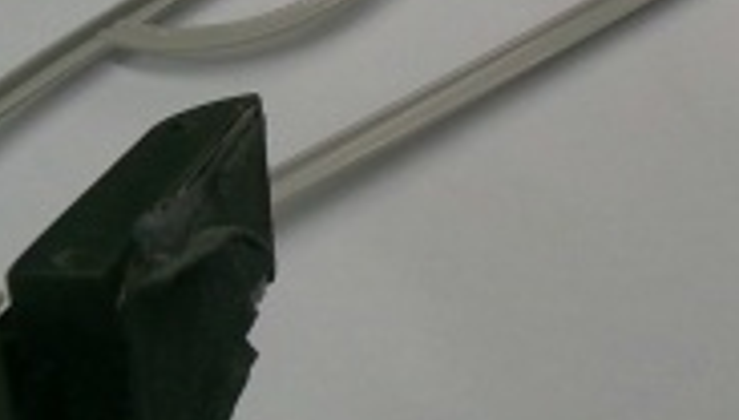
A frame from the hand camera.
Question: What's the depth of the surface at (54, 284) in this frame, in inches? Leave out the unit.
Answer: 2.8

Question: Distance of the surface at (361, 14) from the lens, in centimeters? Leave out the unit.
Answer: 28.1

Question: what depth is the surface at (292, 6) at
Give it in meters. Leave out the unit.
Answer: 0.285

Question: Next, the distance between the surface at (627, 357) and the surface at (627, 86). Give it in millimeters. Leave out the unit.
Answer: 81

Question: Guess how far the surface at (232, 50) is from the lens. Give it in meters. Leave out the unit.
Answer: 0.283

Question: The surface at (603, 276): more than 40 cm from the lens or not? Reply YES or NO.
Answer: NO

